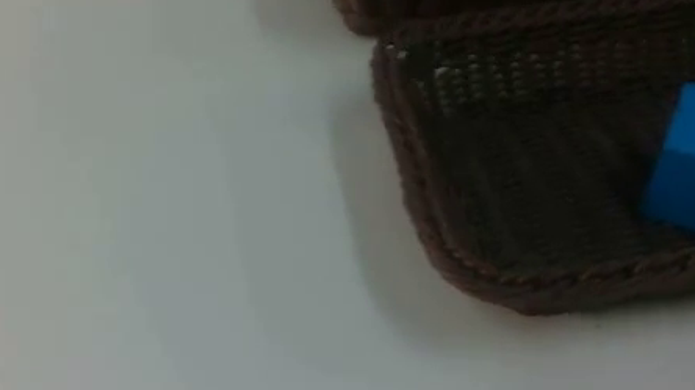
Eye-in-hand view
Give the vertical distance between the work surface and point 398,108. Its height is 6.4 cm.
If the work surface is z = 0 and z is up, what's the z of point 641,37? It's 4.6 cm up.
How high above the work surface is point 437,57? It's 5.0 cm up.
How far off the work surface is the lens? The camera is at 39.6 cm.
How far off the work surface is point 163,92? It's 0.0 cm up.
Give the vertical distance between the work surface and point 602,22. Its height is 5.7 cm.
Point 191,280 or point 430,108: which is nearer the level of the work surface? It's point 191,280.
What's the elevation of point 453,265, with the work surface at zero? Its height is 6.1 cm.
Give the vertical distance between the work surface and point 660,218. Its height is 1.6 cm.
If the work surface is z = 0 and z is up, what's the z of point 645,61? It's 3.3 cm up.
